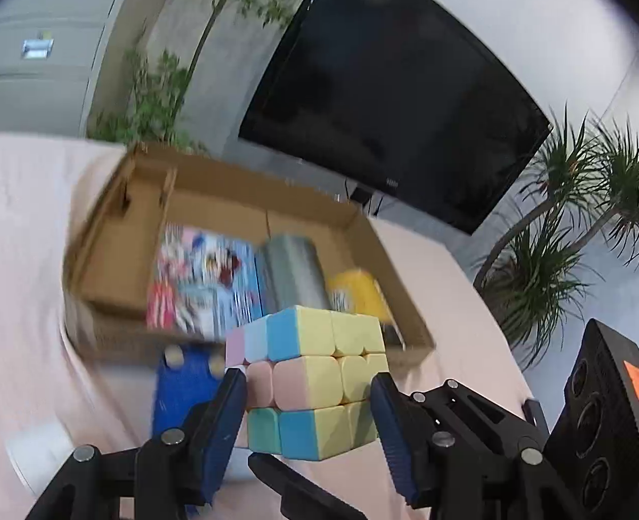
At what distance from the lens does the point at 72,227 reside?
31.5 centimetres

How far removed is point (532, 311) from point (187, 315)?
137.3 cm

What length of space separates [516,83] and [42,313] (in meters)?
1.38

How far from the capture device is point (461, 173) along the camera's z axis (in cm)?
108.6

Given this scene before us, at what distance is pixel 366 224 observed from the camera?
597 mm

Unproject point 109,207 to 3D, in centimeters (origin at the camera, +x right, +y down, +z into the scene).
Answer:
(-24.4, -6.8, 30.0)

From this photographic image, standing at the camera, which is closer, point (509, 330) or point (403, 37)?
point (403, 37)

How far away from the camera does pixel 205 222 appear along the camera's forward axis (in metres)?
0.46

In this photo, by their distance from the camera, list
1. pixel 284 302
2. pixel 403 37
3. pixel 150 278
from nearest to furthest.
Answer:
pixel 150 278
pixel 284 302
pixel 403 37

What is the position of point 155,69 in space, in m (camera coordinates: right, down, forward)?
(-0.539, -0.665, 0.800)

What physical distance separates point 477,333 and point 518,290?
2.253ft

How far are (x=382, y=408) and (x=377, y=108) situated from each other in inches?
37.19

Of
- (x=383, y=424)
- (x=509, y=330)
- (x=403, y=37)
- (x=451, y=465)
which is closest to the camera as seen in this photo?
(x=451, y=465)

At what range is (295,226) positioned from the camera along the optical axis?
57.1 cm

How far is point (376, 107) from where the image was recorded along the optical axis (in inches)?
34.29

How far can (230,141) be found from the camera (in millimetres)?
1106

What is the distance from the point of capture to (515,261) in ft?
4.18

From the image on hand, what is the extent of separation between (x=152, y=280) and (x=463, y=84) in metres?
1.06

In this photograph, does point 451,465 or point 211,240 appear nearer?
point 451,465

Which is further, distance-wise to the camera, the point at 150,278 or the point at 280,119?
the point at 280,119

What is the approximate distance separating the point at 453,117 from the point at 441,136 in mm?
85

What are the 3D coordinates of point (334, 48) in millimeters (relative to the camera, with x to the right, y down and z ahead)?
(48, -595, 726)

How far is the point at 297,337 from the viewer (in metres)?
0.11
